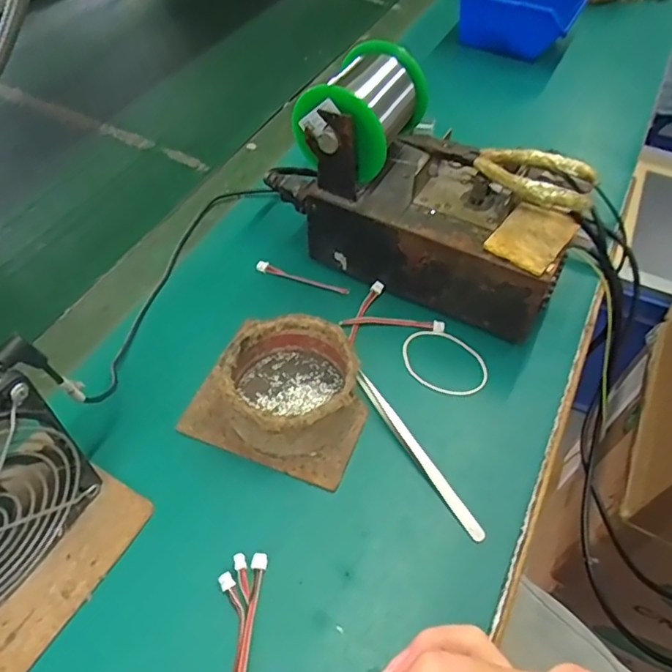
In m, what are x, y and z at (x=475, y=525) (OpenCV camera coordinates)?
(0.080, 0.109, 0.326)

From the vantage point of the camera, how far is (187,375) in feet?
1.298

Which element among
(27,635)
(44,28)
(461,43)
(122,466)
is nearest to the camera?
(27,635)

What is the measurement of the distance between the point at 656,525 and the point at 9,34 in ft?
2.366

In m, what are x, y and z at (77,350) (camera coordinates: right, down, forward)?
(-0.184, 0.010, 0.405)

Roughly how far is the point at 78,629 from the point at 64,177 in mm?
390

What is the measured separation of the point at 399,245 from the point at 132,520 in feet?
0.803

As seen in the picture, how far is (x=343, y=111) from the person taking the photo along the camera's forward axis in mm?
363

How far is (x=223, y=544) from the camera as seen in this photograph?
1.039 feet

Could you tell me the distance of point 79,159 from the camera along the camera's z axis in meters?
0.533

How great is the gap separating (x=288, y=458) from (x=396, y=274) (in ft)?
0.520

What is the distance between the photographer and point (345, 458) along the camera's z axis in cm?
35.2

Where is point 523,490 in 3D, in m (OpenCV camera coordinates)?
(0.114, 0.094, 0.346)

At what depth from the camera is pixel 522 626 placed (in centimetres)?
49.2

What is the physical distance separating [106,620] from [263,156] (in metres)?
0.403

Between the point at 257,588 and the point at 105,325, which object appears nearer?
the point at 257,588

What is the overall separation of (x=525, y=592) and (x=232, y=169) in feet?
1.602

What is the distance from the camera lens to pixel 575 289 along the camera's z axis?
1.551 ft

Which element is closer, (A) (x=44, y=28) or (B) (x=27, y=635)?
(B) (x=27, y=635)

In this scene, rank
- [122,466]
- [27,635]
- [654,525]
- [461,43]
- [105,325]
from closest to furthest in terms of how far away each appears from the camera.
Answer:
[27,635]
[122,466]
[105,325]
[654,525]
[461,43]

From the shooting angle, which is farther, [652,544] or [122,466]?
[652,544]

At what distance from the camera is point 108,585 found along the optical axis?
304 mm

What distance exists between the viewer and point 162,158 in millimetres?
541
